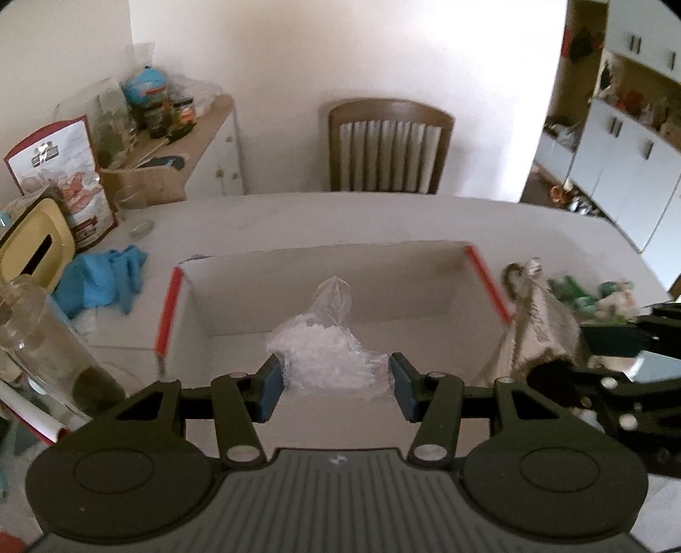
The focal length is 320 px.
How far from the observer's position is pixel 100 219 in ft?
1.424

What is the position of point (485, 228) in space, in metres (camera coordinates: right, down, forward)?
(0.248, -0.093, 0.491)

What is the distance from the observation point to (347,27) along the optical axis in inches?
31.04

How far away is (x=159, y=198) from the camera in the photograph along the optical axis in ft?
1.725

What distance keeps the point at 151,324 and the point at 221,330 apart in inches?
4.04

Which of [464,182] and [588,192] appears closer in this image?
[464,182]

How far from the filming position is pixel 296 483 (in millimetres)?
51

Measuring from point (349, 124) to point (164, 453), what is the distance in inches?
43.07

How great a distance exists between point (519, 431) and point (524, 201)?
258.4 centimetres

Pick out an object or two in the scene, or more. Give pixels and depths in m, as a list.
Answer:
- open red-edged cardboard box [484,276]: 0.264 m
- bench [383,220]: 0.489 m

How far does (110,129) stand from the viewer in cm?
56.5

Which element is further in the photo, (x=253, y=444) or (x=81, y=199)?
(x=81, y=199)

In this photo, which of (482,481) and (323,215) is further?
(323,215)

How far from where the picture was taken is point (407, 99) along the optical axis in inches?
39.24

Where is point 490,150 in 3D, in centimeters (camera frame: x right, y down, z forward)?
(65.4, -56.9, 116.4)

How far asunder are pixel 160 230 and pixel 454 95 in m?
1.089

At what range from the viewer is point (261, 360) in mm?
315

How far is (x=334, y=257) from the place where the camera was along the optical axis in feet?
0.936
